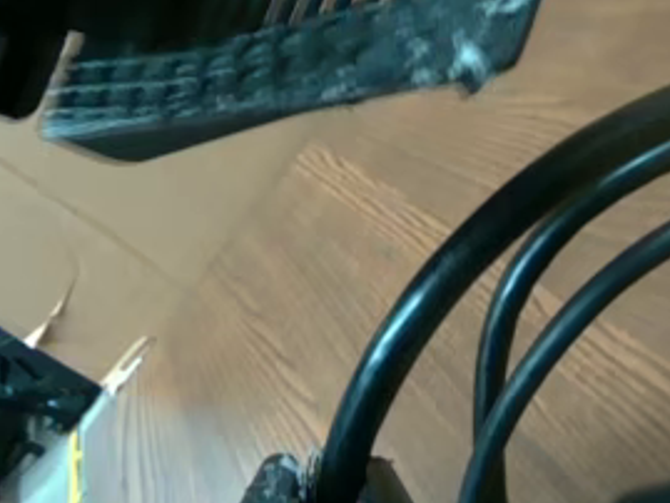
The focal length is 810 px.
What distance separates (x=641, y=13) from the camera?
0.562 metres

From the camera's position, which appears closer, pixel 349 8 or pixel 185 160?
pixel 349 8

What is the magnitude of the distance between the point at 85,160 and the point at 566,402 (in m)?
0.617

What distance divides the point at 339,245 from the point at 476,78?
62.3 centimetres

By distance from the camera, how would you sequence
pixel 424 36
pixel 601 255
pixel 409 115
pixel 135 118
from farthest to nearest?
pixel 409 115, pixel 601 255, pixel 135 118, pixel 424 36

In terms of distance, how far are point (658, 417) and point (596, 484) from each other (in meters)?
0.042

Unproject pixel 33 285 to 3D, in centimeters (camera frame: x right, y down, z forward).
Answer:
(-32.8, 3.6, 89.1)

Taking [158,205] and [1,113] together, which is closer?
[1,113]

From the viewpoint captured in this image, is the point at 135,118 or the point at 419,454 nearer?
the point at 135,118

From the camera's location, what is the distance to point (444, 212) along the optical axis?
61.8cm

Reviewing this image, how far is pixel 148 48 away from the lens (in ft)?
0.421

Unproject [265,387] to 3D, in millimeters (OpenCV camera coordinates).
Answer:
(-57, 112, 681)

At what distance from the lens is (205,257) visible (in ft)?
3.114

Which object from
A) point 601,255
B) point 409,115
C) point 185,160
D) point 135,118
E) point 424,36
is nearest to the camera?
point 424,36

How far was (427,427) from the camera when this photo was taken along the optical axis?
1.618 feet

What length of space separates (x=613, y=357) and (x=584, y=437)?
44mm

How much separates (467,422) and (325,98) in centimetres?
38.4

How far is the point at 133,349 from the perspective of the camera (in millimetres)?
954

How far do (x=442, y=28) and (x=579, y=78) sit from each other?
0.512 m

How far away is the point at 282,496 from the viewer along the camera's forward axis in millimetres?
83

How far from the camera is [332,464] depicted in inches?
3.49

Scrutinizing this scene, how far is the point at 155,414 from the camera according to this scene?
826mm

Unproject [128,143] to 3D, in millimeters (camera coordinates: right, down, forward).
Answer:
(-34, -18, 133)
